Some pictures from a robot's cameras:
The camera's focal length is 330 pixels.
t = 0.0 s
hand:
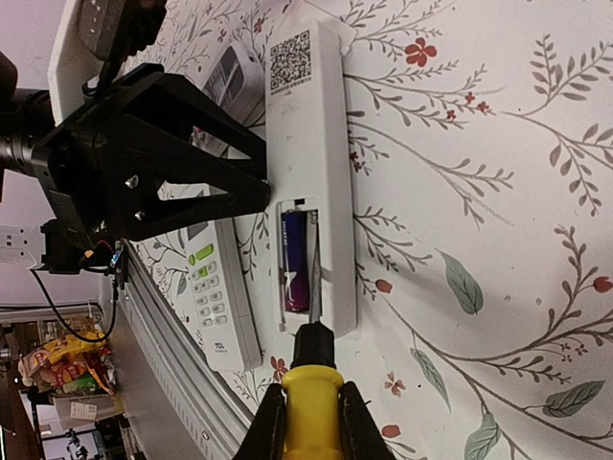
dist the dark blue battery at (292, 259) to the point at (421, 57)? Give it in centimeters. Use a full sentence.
A string stretched from the dark blue battery at (292, 259) to the point at (421, 57) would measure 10.2 cm.

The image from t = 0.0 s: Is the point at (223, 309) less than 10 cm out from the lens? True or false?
false

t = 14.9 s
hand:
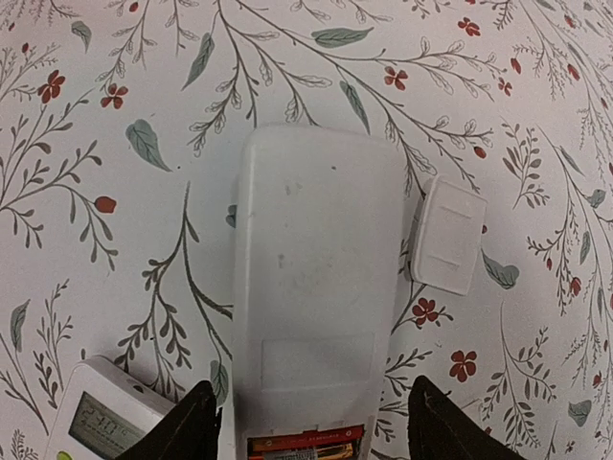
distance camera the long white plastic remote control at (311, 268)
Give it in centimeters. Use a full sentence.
Relative to the camera, the long white plastic remote control at (311, 268) sits at a depth of 9.7 cm.

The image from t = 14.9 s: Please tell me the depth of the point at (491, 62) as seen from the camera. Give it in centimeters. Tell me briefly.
The depth of the point at (491, 62) is 16.2 cm.

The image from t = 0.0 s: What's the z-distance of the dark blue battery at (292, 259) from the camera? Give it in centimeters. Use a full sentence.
The camera is separated from the dark blue battery at (292, 259) by 14.2 cm.

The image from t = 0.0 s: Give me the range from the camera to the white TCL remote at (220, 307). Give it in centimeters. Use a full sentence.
The distance from the camera to the white TCL remote at (220, 307) is 20.0 cm.

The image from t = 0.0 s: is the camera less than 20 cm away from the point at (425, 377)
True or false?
true

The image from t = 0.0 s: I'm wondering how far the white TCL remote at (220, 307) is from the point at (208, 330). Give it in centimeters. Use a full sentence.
The vector from the point at (208, 330) to the white TCL remote at (220, 307) has a length of 3.1 cm.

